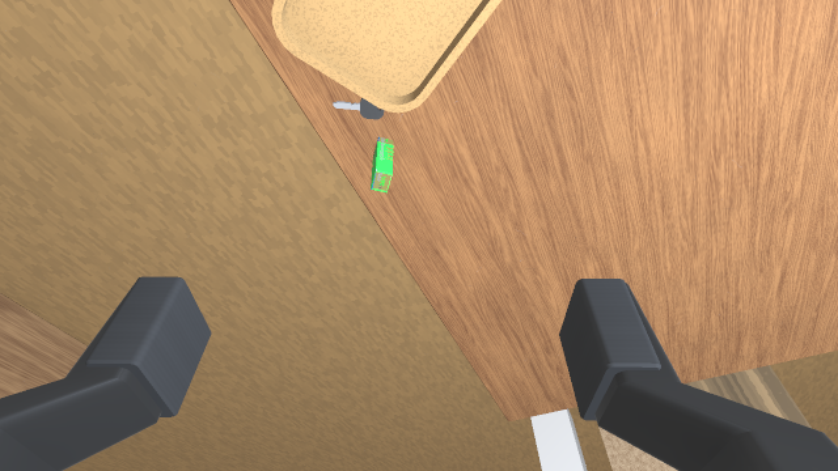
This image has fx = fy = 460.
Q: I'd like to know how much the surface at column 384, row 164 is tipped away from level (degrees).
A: 90
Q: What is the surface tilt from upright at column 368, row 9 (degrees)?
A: 90
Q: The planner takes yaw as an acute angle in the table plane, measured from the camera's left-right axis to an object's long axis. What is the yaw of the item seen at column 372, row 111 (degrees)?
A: 6
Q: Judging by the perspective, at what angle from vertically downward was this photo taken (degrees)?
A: 43
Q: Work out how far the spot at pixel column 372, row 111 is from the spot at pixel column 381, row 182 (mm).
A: 76
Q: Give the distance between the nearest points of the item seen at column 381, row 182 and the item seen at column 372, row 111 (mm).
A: 22
